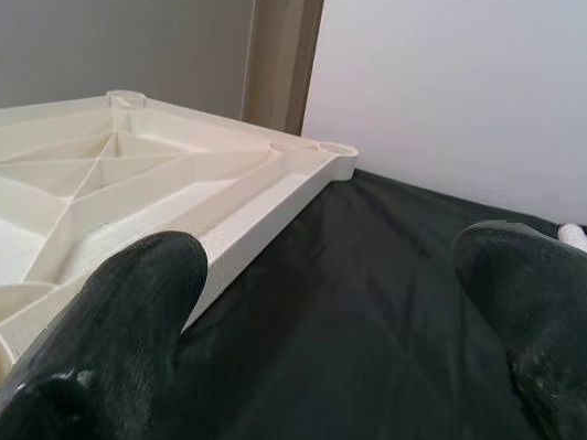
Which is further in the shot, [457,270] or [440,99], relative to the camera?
[440,99]

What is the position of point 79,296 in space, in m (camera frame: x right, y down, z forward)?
(-0.033, 0.012, 0.069)

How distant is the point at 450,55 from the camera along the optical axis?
1.769 ft

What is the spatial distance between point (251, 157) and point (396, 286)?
207 millimetres

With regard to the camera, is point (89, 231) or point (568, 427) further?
point (89, 231)

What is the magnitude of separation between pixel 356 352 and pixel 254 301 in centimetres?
7.4

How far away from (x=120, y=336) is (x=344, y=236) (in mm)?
369

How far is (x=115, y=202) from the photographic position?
35.9 centimetres

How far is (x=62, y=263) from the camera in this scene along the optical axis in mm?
283

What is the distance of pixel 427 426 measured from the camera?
0.225 meters

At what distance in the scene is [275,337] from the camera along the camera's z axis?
26.8cm

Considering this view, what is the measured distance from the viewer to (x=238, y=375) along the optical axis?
0.234m

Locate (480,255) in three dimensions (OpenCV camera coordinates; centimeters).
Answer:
(3.7, 0.7, 8.8)

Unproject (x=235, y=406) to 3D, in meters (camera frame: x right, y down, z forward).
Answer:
(-0.028, 0.088, 0.215)

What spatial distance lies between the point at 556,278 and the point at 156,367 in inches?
2.62

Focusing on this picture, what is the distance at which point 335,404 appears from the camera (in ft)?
0.748

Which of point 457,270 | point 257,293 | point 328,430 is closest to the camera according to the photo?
point 457,270

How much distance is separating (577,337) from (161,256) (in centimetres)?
6.9

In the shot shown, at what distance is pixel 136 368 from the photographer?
0.068 m

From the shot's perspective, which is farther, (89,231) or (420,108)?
(420,108)

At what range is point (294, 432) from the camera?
8.15 inches

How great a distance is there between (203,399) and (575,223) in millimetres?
508

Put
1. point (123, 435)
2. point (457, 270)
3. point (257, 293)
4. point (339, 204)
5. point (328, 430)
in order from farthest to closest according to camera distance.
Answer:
point (339, 204) → point (257, 293) → point (328, 430) → point (457, 270) → point (123, 435)
